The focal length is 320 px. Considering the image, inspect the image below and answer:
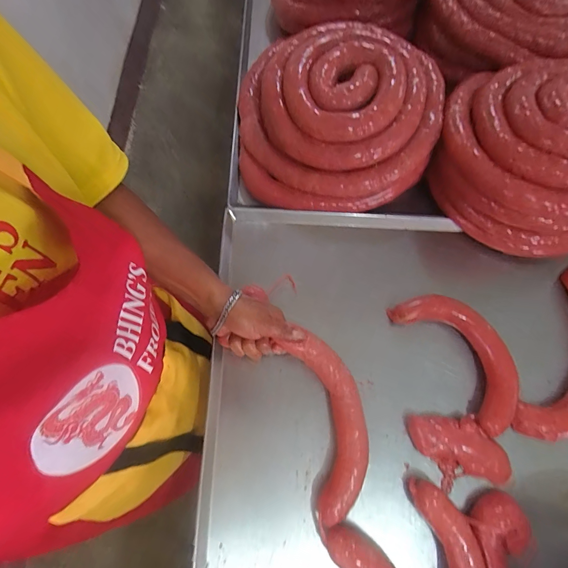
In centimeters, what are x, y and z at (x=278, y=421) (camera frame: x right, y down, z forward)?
(-0.7, 19.4, 45.6)

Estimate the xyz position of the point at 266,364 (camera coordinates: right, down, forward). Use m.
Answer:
(-0.026, 0.118, 0.473)

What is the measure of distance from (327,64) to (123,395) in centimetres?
53.4

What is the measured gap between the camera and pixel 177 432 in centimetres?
44.4

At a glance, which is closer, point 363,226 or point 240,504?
point 240,504

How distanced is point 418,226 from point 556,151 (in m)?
0.20

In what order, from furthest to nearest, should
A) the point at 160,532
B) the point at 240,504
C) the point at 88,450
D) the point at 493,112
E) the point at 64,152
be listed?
the point at 160,532 → the point at 493,112 → the point at 240,504 → the point at 64,152 → the point at 88,450

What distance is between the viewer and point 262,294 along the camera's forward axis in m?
0.46

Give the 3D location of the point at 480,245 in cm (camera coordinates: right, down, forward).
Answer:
(33.1, -6.5, 54.5)

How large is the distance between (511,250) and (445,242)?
0.326 ft

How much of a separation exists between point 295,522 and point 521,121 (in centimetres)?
60.3

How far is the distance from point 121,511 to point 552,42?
0.99 metres

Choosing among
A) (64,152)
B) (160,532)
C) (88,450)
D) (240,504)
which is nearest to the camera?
(88,450)

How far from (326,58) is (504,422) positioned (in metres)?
0.59

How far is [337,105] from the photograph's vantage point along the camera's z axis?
19.00 inches

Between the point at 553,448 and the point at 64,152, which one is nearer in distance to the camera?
the point at 64,152

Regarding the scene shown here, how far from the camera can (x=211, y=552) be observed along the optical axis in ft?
1.27

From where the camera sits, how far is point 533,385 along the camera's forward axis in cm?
47.4

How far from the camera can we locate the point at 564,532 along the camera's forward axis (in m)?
0.44

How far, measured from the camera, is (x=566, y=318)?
1.655 feet

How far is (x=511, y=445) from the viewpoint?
0.46m

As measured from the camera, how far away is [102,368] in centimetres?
25.6
